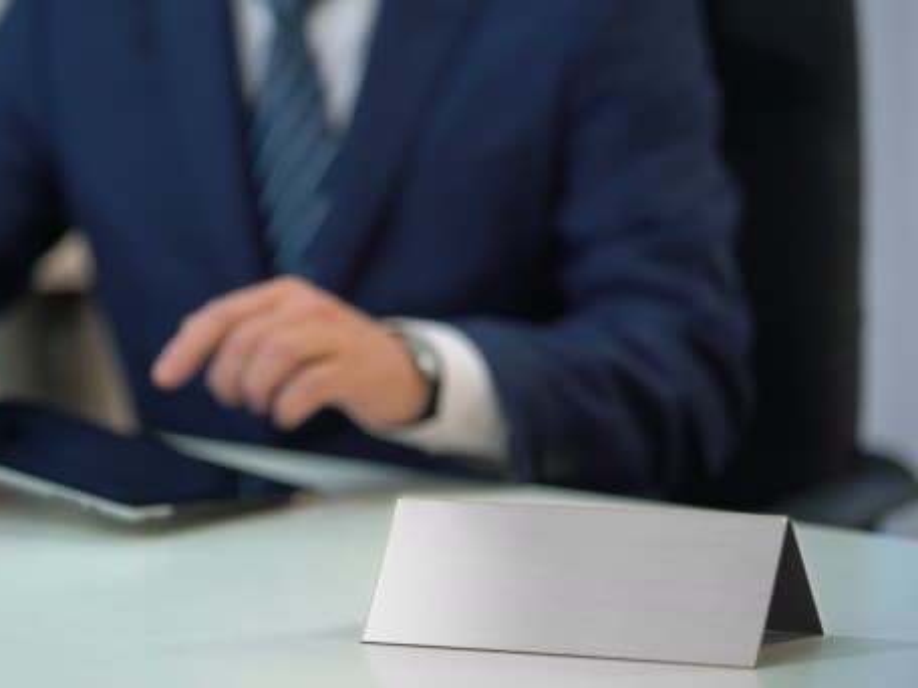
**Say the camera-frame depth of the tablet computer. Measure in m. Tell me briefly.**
It's 1.20 metres away.

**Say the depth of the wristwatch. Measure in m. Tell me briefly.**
It's 1.32 metres away.

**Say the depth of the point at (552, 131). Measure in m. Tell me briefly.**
It's 1.55 metres away.

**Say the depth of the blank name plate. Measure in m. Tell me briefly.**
It's 0.89 metres away.

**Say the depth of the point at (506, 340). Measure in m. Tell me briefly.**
It's 1.36 metres away.

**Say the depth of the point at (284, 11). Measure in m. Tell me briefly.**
It's 1.57 metres away.

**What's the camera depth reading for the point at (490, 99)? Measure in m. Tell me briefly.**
1.55 metres.

